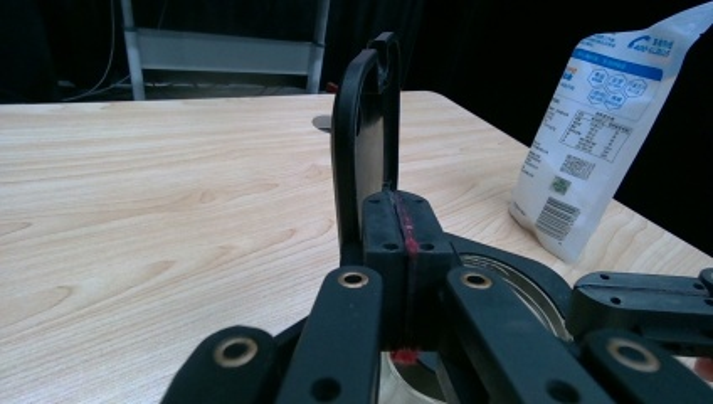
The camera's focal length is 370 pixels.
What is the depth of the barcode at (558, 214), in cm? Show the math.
Actual span ≈ 2.8 cm
Edges: (548, 233), (565, 203)
Span in pixels = √((565 - 548)² + (233 - 203)²) = 34 px
Distance = focal length · actual span / span in pixels = 370 · 2.8 / 34 = 30.5 cm
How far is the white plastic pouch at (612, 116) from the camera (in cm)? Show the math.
Actual span ≈ 7.2 cm
Edges: (557, 86), (645, 135)
Span in pixels = √((645 - 557)² + (135 - 86)²) = 101 px
Distance = focal length · actual span / span in pixels = 370 · 7.2 / 101 = 26.4 cm
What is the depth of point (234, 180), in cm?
30.4
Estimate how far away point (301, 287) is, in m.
0.23
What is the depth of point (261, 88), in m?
1.72
